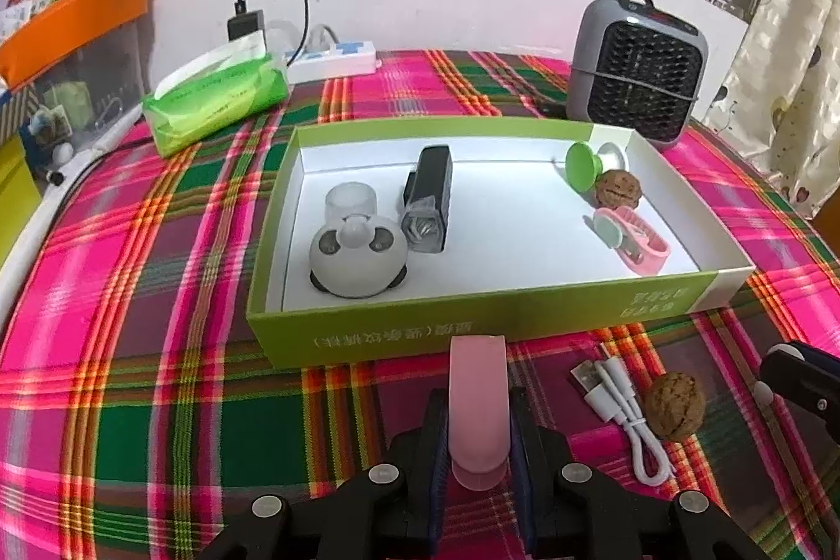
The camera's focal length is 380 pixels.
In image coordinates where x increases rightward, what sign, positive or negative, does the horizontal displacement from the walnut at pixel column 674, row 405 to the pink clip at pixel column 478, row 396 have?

negative

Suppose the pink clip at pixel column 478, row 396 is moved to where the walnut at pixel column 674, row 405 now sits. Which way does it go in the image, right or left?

right

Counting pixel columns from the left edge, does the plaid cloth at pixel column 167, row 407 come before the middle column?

yes

